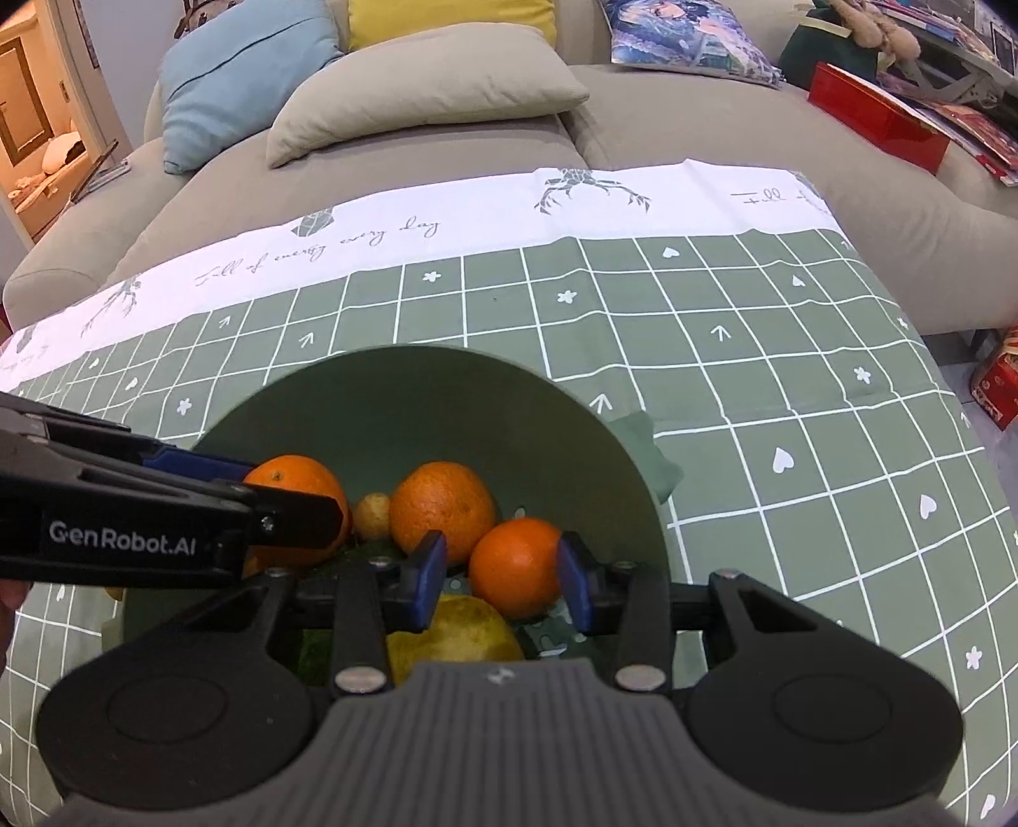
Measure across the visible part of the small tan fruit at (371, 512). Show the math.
Real size ≈ 2.2 cm
Opposite edges: (371, 493), (371, 541)
Apparent size = 541 - 493 = 48 px
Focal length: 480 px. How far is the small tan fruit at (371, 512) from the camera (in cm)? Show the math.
Distance from the camera = focal length × real size / apparent size = 480 × 2.2 / 48 = 22.0 cm
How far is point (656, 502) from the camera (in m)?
0.14
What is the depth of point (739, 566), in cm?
19.8
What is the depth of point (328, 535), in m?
0.15
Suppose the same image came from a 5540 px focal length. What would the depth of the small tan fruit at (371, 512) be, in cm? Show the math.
Distance from the camera = focal length × real size / apparent size = 5540 × 2.2 / 48 = 253.9 cm
